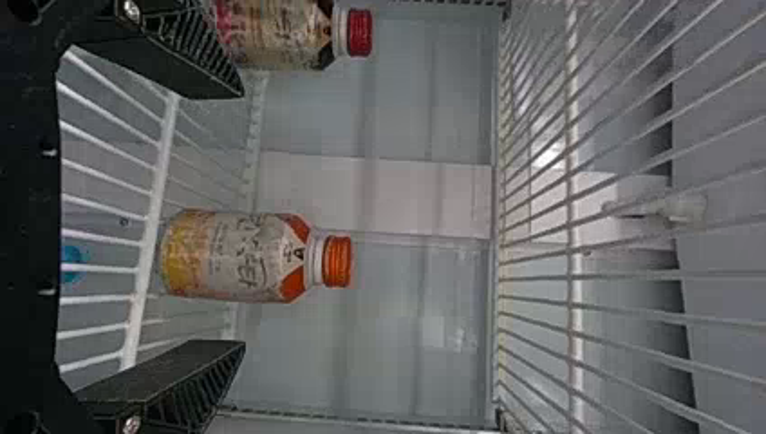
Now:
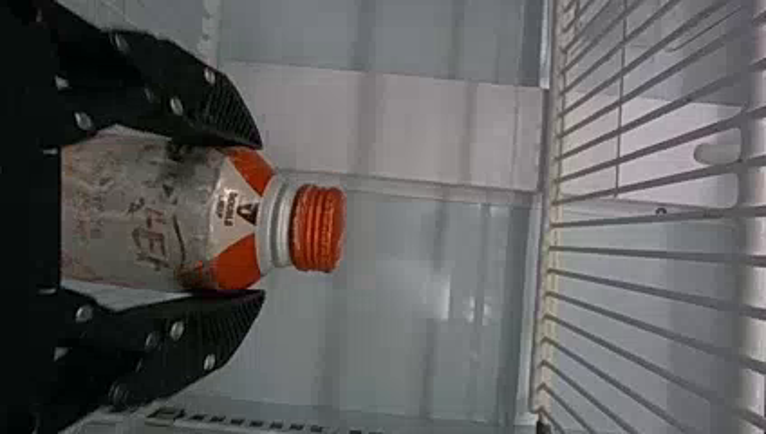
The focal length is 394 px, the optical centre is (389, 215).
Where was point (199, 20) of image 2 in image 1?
[248, 127]
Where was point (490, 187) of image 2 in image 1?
[456, 236]
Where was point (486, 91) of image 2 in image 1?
[451, 169]
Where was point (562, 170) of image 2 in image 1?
[505, 223]
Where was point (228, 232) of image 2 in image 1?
[289, 265]
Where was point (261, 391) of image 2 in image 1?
[290, 394]
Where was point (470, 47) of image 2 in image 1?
[439, 138]
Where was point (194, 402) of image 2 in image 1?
[241, 401]
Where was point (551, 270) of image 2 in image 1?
[501, 295]
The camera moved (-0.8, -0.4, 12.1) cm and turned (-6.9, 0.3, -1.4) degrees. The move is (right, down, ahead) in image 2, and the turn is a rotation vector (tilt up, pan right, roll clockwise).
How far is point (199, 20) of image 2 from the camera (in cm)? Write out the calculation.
Same point in image 1: (248, 127)
Lens distortion: small
Corrected for the turn = (248, 127) rotated by (6.9, -0.3, 1.4) degrees = (243, 72)
Disparity in y = 72 - 20 = 52 px
Pixels from centre = 72 - 215 = -143 px
Depth = (focal length * move down - pixels from centre * move ahead) / disparity = (394 * (-0.4) - (-143) * 12.1) / 52 = (-157.6 - (-1730.3)) / 52 = 1572.7 / 52 = 30.2 cm
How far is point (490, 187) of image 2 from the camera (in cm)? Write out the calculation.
Same point in image 1: (456, 236)
Lens distortion: small
Corrected for the turn = (456, 236) rotated by (6.9, -0.3, 1.4) degrees = (454, 190)
Disparity in x = 454 - 490 = -36 px
Pixels from centre = 454 - 389 = 65 px
Depth = (focal length * move right - pixels from centre * move ahead) / disparity = (394 * (-0.8) - 65 * 12.1) / (-36) = (-315.2 - 786.5) / (-36) = -1101.7 / (-36) = 30.6 cm
